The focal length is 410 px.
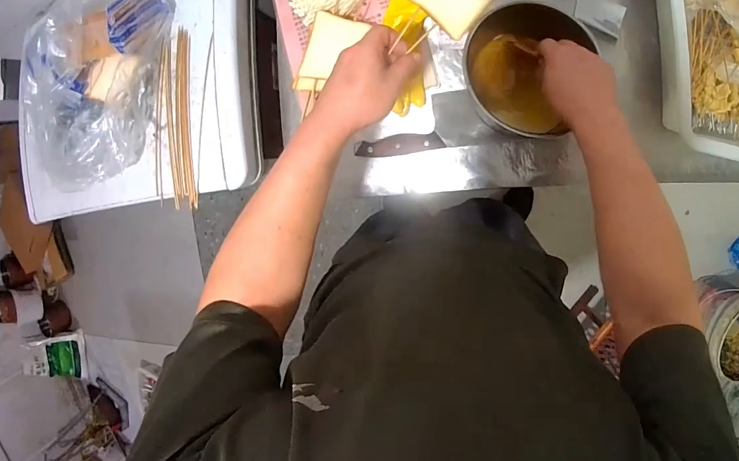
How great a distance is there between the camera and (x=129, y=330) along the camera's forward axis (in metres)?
1.836

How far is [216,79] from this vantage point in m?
0.598

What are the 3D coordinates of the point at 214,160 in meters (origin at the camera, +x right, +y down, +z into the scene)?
(-0.252, -0.114, 0.627)

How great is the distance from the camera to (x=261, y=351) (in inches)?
12.65

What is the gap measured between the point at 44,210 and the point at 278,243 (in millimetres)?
756

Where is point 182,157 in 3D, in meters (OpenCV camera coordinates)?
(-0.319, -0.125, 0.638)

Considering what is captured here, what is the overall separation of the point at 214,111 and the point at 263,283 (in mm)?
385

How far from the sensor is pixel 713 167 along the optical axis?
47.7cm

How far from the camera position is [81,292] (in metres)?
1.771

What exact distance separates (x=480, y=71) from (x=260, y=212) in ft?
1.238

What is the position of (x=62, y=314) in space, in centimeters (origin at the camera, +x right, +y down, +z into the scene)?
(-169.0, 43.8, 174.2)

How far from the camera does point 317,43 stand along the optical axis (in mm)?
536

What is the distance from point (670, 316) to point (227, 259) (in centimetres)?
39.5

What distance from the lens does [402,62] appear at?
0.385 metres

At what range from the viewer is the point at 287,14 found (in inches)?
23.17

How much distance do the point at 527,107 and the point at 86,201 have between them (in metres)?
0.830

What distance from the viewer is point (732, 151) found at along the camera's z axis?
0.383m
